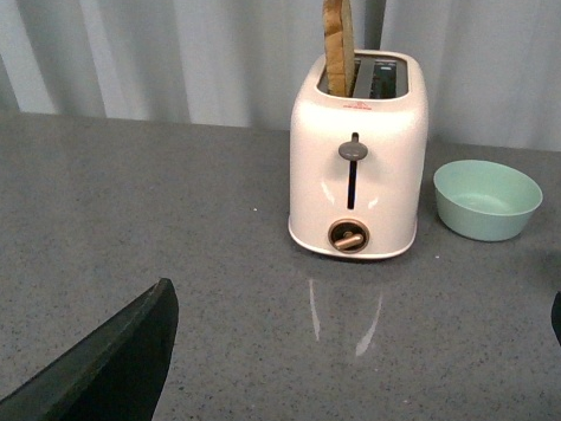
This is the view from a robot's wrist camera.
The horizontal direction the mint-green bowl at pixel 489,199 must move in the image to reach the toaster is left.
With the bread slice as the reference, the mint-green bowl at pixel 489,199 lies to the right in the picture.
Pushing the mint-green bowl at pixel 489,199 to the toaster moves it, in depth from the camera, closer
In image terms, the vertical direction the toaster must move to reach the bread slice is up.
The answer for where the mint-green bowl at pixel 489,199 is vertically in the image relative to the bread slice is down.
